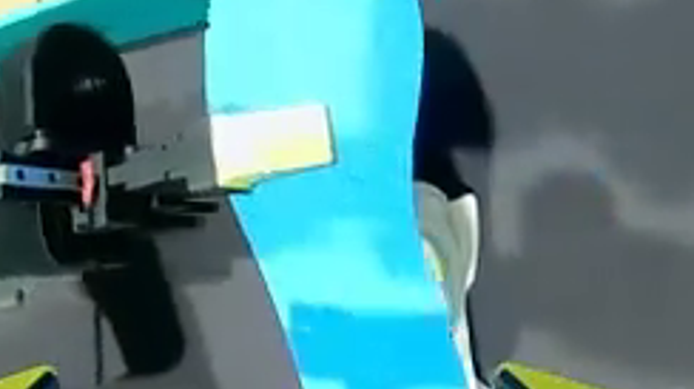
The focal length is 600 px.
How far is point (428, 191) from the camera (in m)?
0.401
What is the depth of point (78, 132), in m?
0.259
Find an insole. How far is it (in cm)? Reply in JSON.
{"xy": [311, 12], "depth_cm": 21.8}
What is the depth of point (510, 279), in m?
0.438
